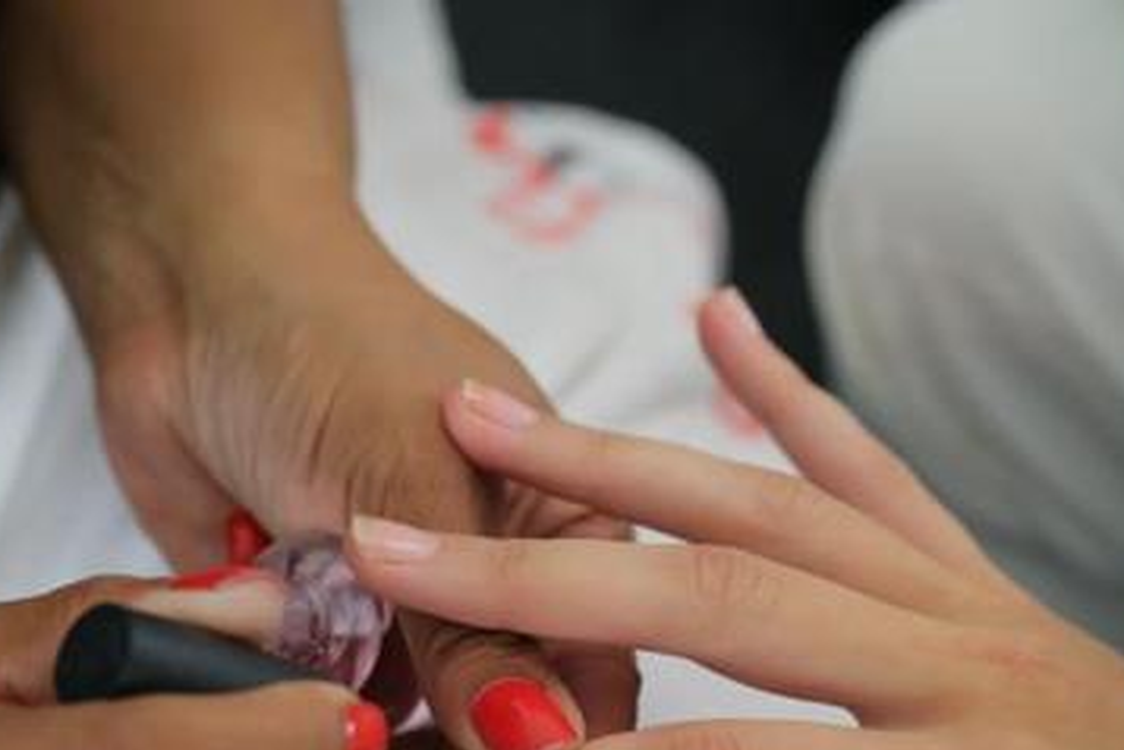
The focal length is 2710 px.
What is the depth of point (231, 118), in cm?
48.0
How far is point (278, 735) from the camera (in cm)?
33.4
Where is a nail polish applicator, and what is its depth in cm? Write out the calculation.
Position in the image: (158, 660)
Edges: (58, 653), (322, 675)
Span in pixels = sqrt((322 - 58)^2 + (675 - 653)^2) = 265 px
True span ≈ 3.3 cm
Depth = focal length * true span / span in pixels = 2710 * 3.3 / 265 = 33.7 cm
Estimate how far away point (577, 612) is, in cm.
38.1
